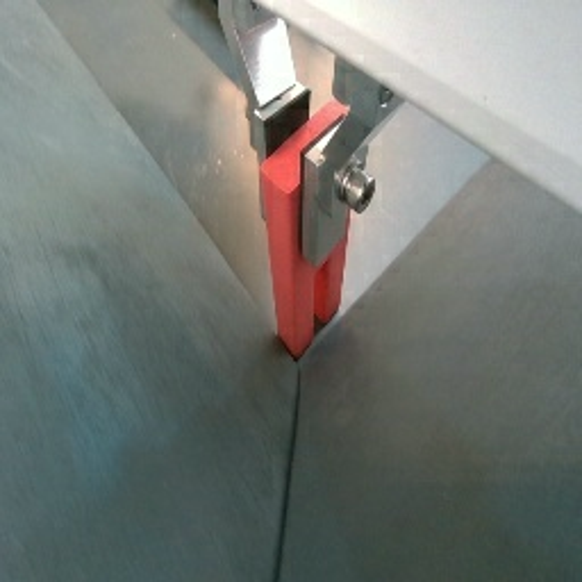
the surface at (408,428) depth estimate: 120 millimetres
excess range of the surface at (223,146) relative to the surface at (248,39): 156 millimetres
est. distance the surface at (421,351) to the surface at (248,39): 110 millimetres
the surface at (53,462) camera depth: 91 millimetres
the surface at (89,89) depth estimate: 263 millimetres
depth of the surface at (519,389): 107 millimetres
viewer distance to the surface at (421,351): 146 millimetres
